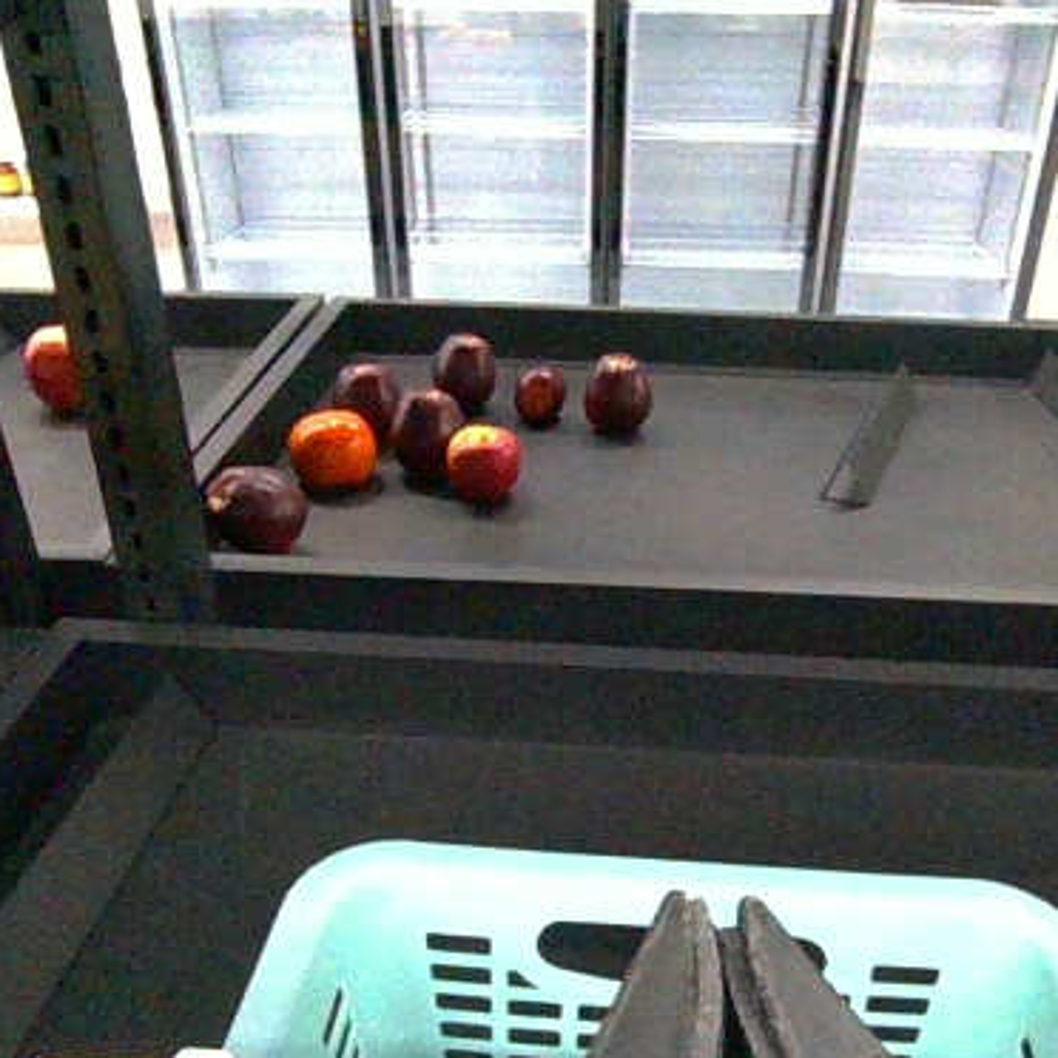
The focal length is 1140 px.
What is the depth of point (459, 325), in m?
1.56
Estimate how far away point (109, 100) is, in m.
0.62
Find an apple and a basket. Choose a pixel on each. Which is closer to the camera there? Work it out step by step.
Apple: pixel (484, 453), depth ≈ 115.4 cm
Basket: pixel (416, 957), depth ≈ 43.2 cm
Comparison: 43.2 < 115.4
Closer: basket
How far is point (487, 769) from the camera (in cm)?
78.2
